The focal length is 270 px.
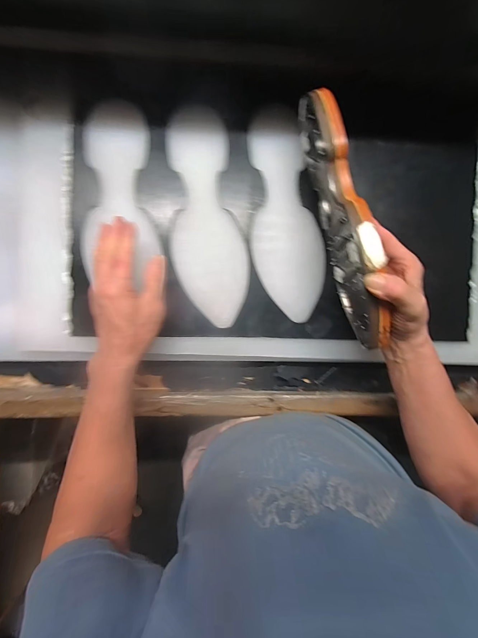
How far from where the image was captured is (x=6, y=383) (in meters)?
0.398

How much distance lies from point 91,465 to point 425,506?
32.2 centimetres

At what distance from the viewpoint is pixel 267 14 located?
1.269 ft

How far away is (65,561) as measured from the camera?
259 millimetres

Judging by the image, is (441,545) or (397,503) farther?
(397,503)

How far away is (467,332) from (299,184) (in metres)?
0.336

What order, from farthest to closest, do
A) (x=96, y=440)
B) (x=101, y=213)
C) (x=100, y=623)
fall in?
(x=101, y=213) → (x=96, y=440) → (x=100, y=623)

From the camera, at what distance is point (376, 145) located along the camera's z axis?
384 mm

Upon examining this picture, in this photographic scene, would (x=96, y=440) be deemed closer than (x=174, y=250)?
Yes

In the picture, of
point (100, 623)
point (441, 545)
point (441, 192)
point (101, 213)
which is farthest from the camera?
point (441, 192)

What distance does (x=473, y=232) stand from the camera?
40.2 cm

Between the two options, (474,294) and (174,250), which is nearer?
(174,250)

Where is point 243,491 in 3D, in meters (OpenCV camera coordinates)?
(0.004, 0.162, 0.256)

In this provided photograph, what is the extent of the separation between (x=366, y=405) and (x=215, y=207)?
1.208 feet

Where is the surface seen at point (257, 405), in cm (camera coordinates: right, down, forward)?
(2.7, 12.9, 40.7)

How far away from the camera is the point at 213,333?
1.217ft

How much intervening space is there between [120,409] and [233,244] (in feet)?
0.809

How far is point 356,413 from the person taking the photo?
42.0cm

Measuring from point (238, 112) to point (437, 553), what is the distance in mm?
492

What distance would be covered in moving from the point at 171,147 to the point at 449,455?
0.513 m

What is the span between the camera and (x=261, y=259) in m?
0.373

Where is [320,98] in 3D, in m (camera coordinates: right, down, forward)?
(0.087, -0.236, 0.290)

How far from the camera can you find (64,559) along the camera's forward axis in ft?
0.857
